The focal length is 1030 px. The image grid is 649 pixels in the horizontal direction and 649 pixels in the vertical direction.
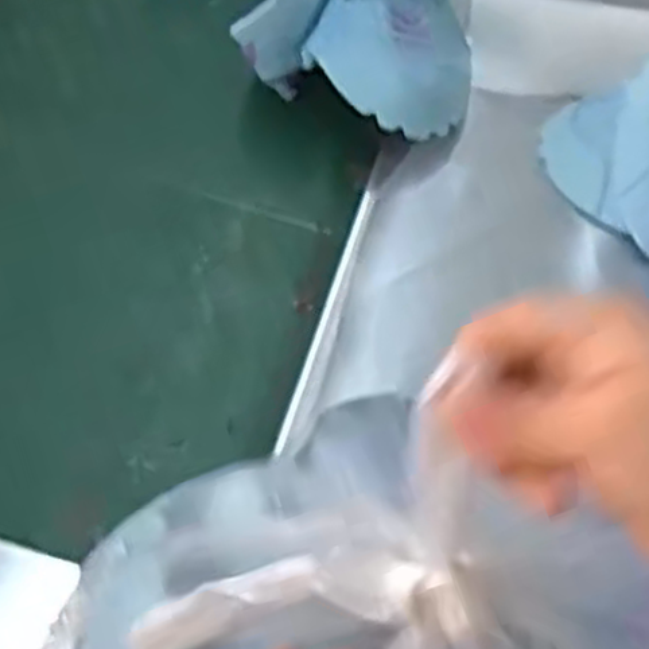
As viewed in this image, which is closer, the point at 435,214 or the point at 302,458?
the point at 302,458

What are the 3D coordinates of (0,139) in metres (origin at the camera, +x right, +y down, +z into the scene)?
(-0.249, -0.142, 0.785)

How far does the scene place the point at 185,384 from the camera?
2.308 ft

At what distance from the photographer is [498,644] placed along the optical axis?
38.8cm

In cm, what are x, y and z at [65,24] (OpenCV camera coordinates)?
(-21.5, -24.8, 84.7)

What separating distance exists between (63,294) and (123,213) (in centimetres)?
8.1

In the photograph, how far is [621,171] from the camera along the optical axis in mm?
715

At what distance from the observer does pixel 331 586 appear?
15.06 inches

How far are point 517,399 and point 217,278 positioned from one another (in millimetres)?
459

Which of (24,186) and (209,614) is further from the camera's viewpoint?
(24,186)

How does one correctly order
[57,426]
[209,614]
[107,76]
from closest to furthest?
[209,614], [57,426], [107,76]

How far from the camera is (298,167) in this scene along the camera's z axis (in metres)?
0.786

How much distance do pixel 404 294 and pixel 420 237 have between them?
0.158 ft

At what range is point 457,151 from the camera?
0.760 m

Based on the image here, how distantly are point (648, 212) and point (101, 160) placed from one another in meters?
0.399

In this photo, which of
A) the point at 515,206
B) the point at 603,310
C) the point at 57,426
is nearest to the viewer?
the point at 603,310

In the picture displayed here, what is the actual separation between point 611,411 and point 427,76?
0.499 meters

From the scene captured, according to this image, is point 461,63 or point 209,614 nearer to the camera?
point 209,614

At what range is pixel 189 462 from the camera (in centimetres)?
67.2

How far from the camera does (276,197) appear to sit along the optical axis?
0.774 metres

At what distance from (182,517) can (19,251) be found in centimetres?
32.2

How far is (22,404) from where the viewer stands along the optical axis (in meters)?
0.677

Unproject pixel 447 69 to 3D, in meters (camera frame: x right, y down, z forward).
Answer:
(0.091, -0.189, 0.768)
